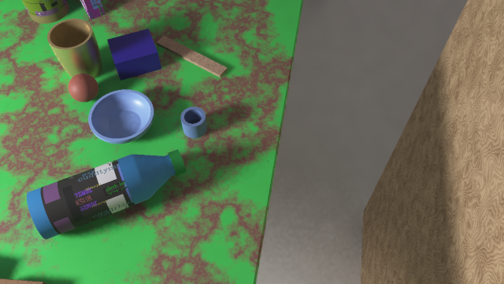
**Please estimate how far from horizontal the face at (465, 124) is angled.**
90 deg

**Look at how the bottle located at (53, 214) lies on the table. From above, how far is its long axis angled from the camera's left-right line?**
25 deg

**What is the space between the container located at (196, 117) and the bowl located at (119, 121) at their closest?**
3.7 centimetres

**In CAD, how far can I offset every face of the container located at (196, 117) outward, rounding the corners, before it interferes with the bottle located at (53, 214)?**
4.0 centimetres

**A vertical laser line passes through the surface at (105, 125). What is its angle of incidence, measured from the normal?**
28 deg

